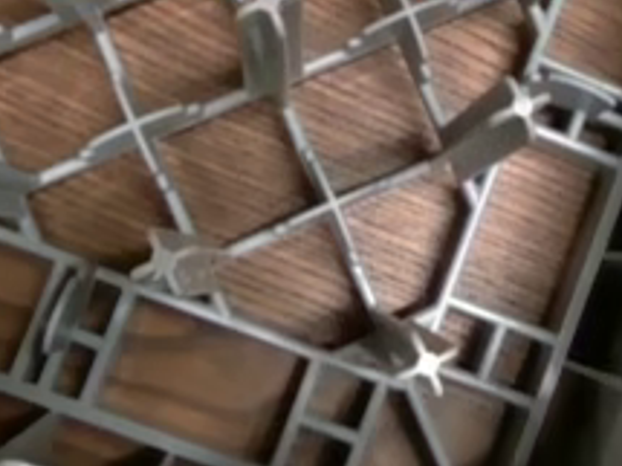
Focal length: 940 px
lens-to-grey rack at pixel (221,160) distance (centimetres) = 27.0
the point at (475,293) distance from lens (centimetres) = 26.6
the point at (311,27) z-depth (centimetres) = 27.0
